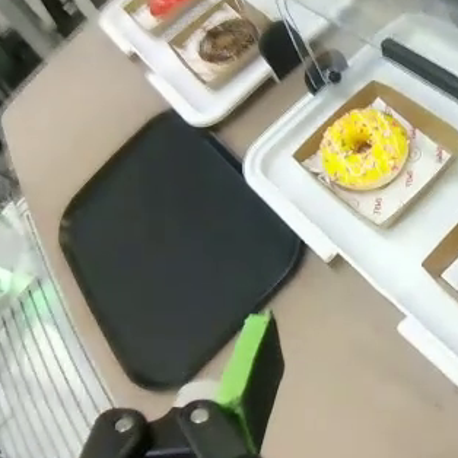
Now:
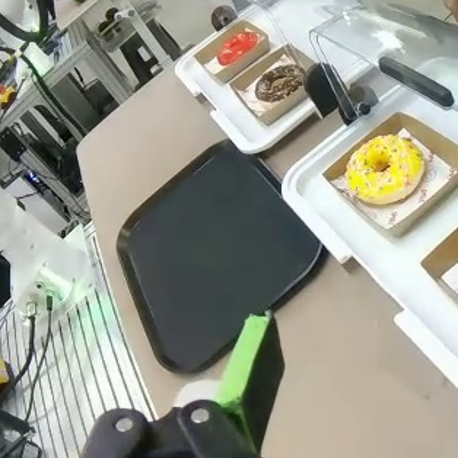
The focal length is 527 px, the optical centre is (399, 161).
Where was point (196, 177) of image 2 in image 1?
[139, 153]
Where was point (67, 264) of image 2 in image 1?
[4, 252]
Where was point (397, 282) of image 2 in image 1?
[392, 282]
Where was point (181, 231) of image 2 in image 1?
[130, 219]
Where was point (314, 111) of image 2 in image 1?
[270, 75]
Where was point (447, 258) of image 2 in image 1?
[447, 255]
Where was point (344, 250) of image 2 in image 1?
[329, 246]
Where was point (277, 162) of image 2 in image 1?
[233, 137]
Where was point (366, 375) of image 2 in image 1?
[370, 387]
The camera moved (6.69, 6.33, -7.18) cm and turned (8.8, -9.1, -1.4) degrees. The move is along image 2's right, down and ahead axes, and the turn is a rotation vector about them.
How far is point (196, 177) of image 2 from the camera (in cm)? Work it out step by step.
Match in image 1: (139, 153)
Lens distortion: too large to triangulate
Depth ~ 78.6 cm
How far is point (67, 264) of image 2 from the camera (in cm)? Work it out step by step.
Match in image 1: (4, 252)
Lens distortion: too large to triangulate
Depth ~ 91.4 cm
